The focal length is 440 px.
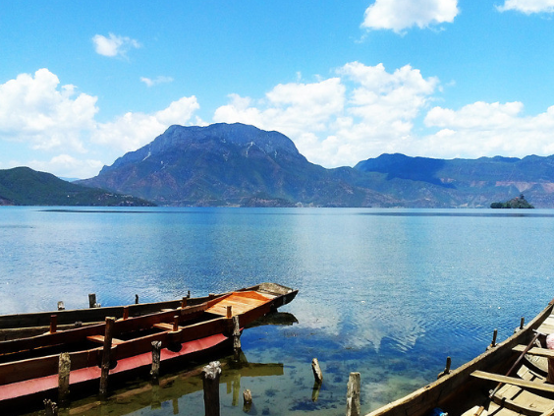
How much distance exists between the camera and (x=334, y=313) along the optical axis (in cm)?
2835

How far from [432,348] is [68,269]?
122 ft

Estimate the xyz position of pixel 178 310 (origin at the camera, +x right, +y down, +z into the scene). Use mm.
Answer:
(-4427, 4701, 20260)

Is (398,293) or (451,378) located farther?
(398,293)

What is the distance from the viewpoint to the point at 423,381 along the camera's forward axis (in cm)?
1697

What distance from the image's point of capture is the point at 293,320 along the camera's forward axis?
2724 cm

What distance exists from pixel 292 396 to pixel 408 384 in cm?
470

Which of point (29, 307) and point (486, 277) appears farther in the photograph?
point (486, 277)

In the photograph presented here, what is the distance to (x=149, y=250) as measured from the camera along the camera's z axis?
6241 centimetres

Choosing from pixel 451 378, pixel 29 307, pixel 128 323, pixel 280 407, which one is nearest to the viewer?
pixel 451 378

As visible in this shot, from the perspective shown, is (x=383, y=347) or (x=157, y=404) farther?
(x=383, y=347)

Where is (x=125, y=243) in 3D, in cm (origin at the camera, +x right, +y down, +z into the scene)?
(-2401, 586, 7243)

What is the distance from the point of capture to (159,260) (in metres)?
52.5

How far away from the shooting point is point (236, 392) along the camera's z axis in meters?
16.7

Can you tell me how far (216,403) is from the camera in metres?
9.35

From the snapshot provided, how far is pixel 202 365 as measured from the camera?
62.2 ft

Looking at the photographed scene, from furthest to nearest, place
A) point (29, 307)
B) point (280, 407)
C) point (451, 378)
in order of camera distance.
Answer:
point (29, 307), point (280, 407), point (451, 378)

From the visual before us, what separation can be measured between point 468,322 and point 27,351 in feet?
74.1

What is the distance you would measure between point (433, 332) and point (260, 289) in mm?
10741

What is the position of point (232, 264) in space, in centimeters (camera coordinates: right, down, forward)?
(-487, 639, 4942)

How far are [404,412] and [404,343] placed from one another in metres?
13.2

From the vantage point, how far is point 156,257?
55.2 meters

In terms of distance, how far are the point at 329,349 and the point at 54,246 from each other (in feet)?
192
